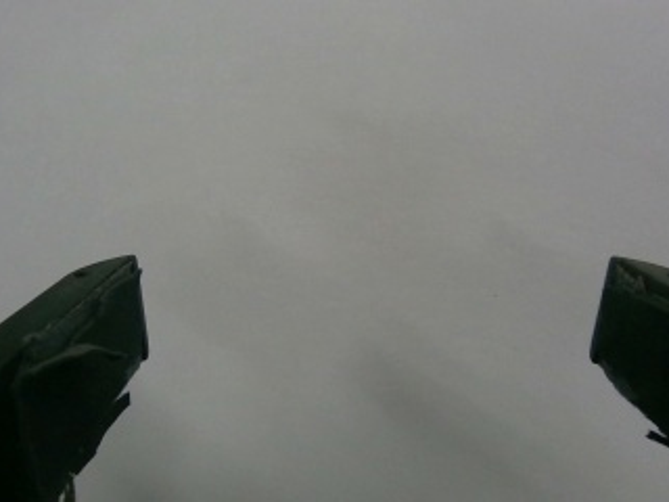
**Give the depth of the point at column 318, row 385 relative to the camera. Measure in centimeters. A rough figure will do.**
15 centimeters.

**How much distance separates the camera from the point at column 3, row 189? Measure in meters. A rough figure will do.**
0.19 meters.

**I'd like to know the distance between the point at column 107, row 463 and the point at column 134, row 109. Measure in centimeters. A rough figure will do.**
15 centimeters.

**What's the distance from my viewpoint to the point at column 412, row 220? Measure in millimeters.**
181 millimeters.

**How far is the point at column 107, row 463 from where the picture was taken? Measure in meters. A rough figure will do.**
0.15 meters.

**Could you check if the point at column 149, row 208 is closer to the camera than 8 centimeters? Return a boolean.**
False

